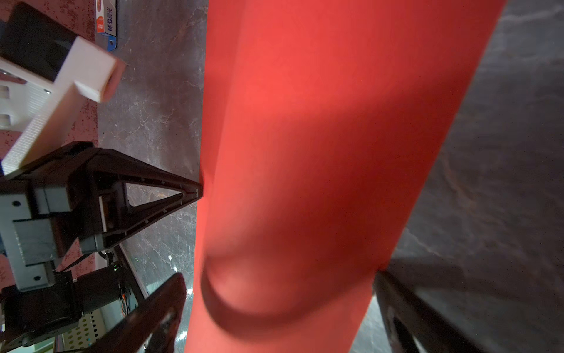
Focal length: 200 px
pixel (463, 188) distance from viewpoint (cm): 7.5
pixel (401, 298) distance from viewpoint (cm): 7.6
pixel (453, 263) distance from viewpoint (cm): 7.9
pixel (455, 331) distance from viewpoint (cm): 6.1
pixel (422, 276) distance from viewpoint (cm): 8.5
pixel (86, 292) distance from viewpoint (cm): 35.6
